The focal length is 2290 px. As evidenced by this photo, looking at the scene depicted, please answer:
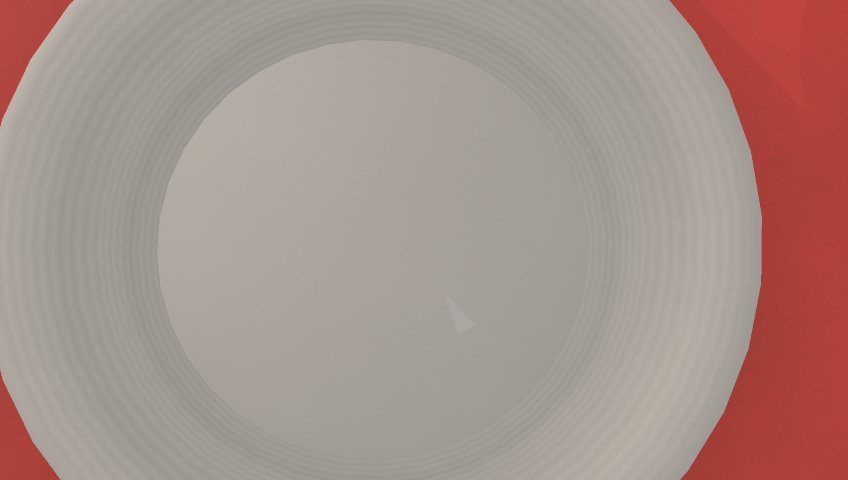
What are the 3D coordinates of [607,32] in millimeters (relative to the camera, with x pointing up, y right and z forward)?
(43, 38, 480)

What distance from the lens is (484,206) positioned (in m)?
0.481

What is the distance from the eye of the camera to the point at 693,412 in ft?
1.509

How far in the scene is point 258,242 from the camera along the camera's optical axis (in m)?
0.479

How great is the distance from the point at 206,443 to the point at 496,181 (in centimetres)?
8.2

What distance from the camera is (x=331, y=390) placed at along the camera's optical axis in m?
0.472

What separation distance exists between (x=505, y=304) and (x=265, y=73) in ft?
0.233

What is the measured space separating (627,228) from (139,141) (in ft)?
0.339

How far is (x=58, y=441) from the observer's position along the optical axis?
0.458m

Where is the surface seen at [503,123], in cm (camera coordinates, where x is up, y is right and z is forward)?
(2.5, 1.7, 48.5)

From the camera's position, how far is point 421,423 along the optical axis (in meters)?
0.470

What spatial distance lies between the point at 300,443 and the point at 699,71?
11.3cm

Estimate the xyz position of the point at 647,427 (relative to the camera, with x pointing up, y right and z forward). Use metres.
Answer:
(-0.038, 0.045, 0.461)

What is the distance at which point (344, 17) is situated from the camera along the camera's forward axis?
487mm

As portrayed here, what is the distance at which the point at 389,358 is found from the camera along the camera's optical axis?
473mm

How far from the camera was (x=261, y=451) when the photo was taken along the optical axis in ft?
1.532

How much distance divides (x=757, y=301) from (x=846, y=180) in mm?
40
